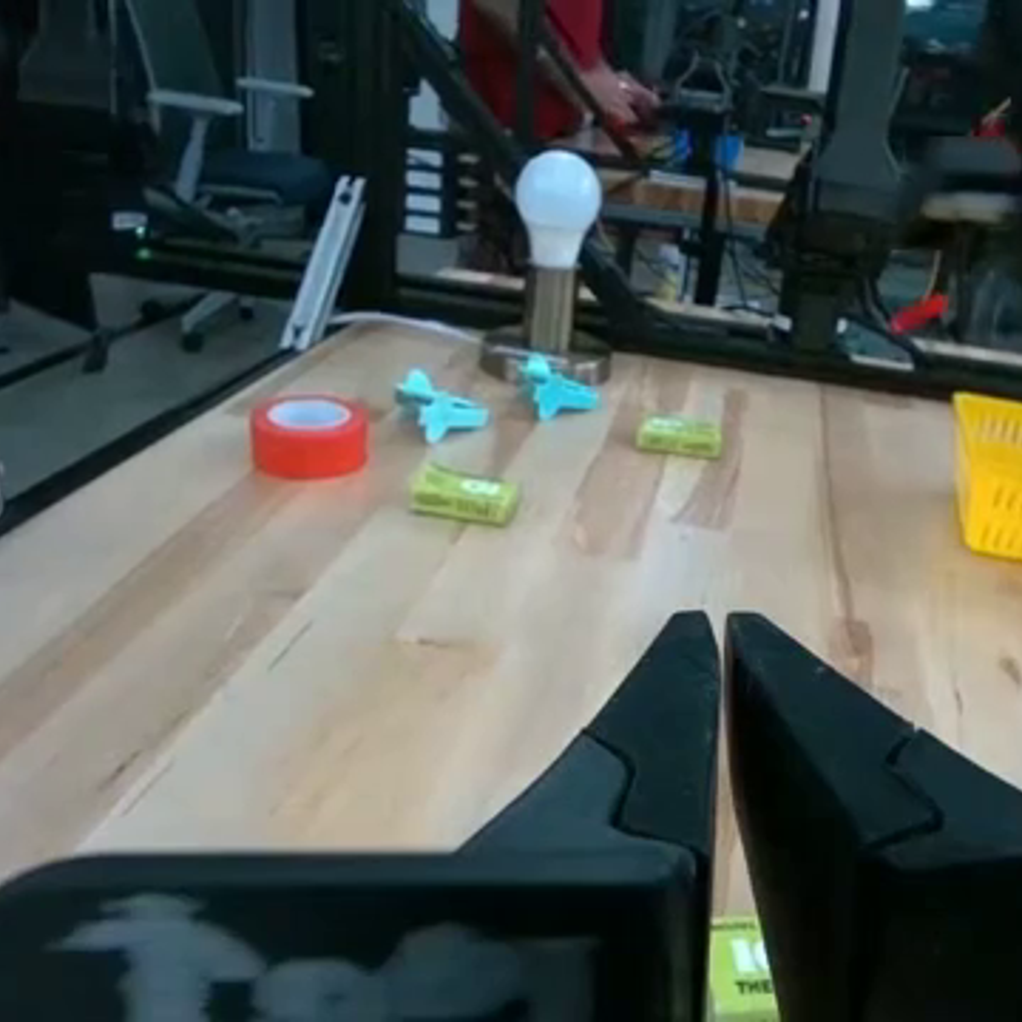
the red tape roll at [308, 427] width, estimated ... 2.3in
